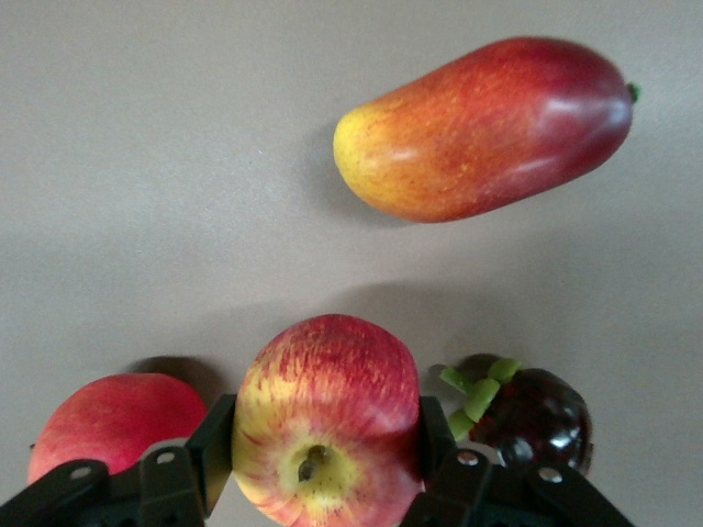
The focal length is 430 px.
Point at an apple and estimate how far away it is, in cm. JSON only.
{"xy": [325, 449], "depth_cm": 13.5}
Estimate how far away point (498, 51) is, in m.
0.160
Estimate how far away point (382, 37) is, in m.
0.203
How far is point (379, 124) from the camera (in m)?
0.169
